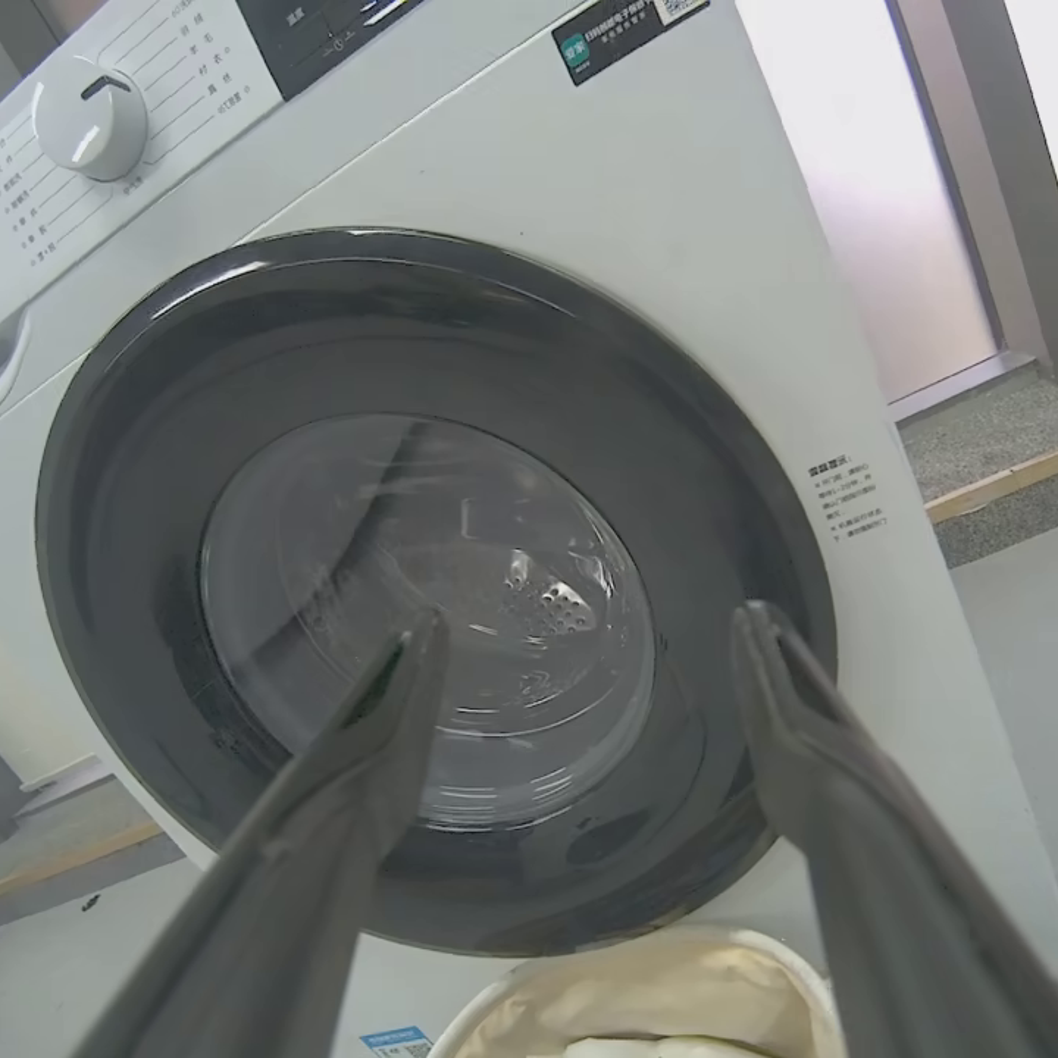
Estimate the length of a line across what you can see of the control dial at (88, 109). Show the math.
True span ≈ 5.6 cm
Edges: (64, 167), (106, 68)
Apparent span = √((106 - 64)² + (167 - 68)²) = 108 px
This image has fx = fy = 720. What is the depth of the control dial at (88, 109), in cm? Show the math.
Distance = focal length · true span / apparent span = 720 · 5.6 / 108 = 37.3 cm
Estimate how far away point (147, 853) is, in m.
1.291
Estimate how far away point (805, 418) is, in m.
0.369
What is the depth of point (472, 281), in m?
0.328
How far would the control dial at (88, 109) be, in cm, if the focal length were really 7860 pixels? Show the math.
Distance = focal length · true span / apparent span = 7860 · 5.6 / 108 = 407.6 cm
